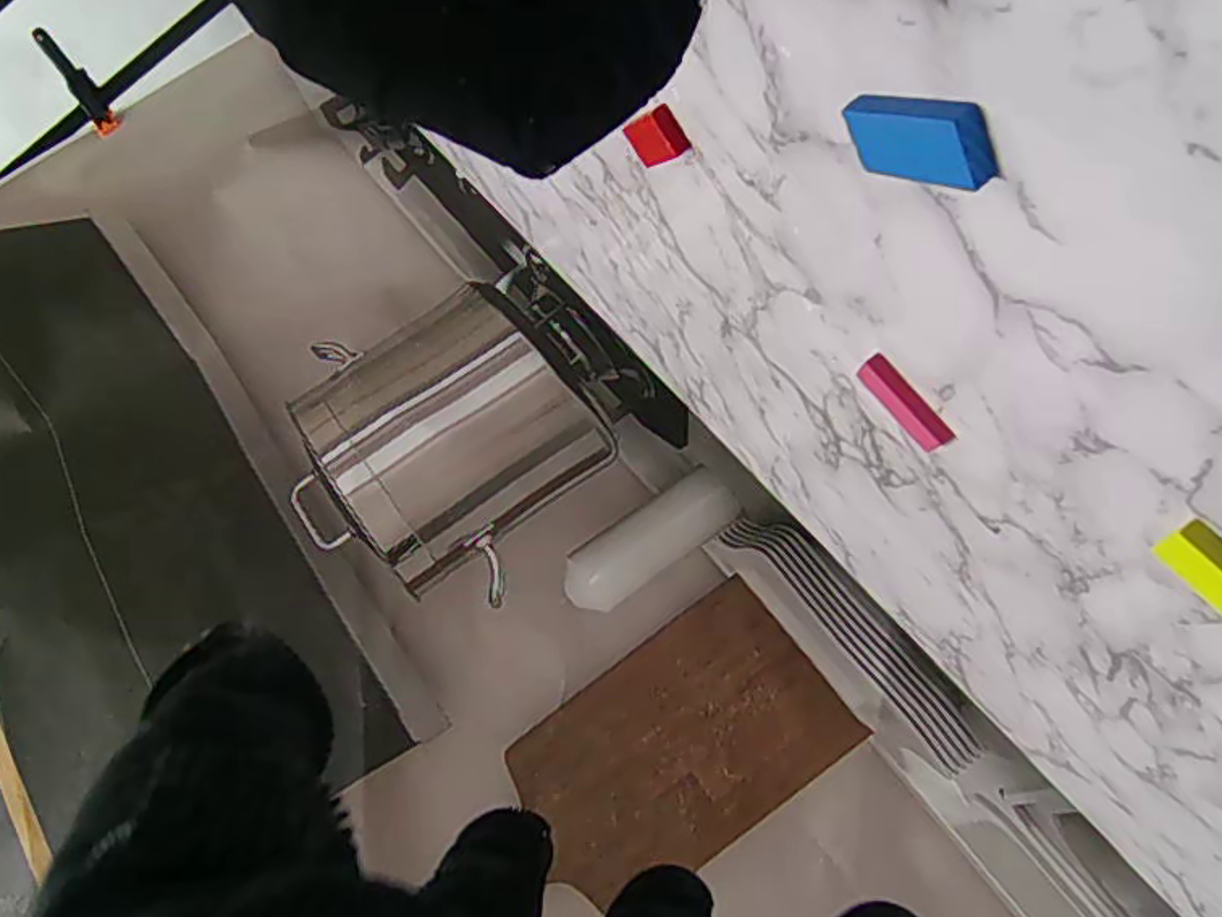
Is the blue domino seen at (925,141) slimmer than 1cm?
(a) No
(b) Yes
a
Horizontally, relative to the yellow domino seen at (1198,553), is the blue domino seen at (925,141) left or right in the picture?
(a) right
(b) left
b
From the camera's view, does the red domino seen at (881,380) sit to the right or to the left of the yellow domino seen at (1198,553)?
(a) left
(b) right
a
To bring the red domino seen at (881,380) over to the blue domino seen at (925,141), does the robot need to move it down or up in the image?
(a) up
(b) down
a
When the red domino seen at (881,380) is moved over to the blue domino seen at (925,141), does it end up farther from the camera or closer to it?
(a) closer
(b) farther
a
